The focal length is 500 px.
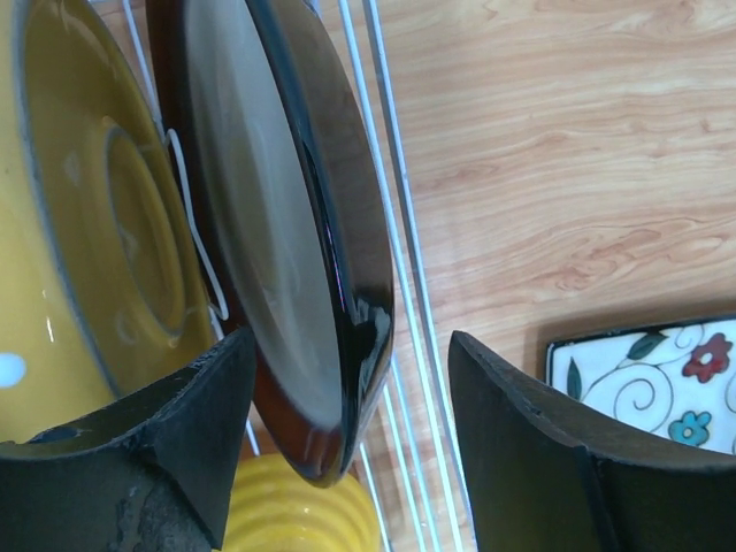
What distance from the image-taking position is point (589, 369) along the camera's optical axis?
1.099 ft

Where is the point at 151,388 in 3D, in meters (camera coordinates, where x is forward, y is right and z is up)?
(0.094, -0.042, -0.022)

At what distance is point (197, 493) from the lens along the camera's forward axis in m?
0.09

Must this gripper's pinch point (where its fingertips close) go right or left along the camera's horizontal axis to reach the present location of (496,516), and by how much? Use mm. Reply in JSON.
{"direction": "right", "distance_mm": 30}

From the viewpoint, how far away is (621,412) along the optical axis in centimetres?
34.9

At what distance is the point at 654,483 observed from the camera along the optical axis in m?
0.05

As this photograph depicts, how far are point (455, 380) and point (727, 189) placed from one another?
1.074 ft

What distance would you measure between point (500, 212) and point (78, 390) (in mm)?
269

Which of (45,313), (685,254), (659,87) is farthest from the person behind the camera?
(685,254)

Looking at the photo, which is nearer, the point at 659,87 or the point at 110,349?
the point at 110,349

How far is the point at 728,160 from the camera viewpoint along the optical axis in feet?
1.14

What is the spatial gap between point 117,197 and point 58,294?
0.208ft

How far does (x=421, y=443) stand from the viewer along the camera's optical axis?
1.103ft

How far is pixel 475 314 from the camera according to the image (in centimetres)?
32.9

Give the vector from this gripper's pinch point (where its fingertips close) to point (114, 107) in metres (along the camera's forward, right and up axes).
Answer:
(0.020, -0.083, 0.077)

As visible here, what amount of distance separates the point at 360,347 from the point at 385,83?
0.23m

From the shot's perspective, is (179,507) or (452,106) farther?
(452,106)

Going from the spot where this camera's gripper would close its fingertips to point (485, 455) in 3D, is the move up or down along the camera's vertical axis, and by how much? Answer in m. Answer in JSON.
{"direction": "down", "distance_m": 0.019}

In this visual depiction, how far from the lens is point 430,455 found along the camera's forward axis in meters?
0.34

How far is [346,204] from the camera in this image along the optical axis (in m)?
0.10

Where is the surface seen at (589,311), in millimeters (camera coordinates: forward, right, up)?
(345, 152, -24)

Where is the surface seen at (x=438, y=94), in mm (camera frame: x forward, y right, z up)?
(302, 42, 109)

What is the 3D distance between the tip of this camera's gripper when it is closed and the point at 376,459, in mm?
210

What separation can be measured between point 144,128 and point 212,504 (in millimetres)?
156

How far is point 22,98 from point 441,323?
0.859ft

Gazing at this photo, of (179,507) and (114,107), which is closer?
(179,507)

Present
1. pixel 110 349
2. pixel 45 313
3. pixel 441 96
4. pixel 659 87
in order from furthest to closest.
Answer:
1. pixel 659 87
2. pixel 441 96
3. pixel 110 349
4. pixel 45 313
